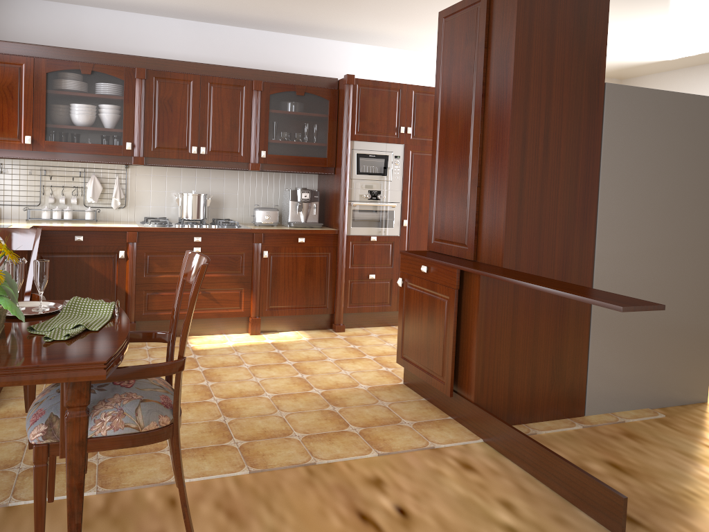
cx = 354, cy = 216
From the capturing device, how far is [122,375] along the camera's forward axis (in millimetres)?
1516

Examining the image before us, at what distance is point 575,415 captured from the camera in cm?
321

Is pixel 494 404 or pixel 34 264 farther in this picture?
pixel 494 404

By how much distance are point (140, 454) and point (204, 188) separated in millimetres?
2808

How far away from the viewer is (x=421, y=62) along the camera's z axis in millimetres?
5733

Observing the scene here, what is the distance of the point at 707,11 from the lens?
413 cm

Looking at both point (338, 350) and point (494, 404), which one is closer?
point (494, 404)

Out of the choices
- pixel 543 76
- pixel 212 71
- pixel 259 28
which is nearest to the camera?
pixel 543 76

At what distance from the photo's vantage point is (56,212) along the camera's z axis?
4545 mm

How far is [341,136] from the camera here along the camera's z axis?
16.0 feet

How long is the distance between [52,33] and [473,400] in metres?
3.97

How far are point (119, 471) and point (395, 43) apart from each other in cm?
416

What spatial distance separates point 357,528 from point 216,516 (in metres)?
0.49

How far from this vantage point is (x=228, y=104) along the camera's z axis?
4.64 m

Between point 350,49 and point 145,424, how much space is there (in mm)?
4413

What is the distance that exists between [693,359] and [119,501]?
3087 millimetres

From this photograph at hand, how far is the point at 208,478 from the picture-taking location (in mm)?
2398

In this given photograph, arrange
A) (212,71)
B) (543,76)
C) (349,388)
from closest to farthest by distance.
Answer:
1. (543,76)
2. (349,388)
3. (212,71)

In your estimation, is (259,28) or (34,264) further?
(259,28)

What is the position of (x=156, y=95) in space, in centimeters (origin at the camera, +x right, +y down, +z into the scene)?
(-144, -88, 445)

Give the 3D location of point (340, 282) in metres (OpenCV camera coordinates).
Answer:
(-0.11, 0.52, 4.86)

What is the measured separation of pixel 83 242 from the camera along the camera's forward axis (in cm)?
421

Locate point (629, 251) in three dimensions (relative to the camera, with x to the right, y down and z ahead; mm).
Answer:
(1476, 186, 3283)
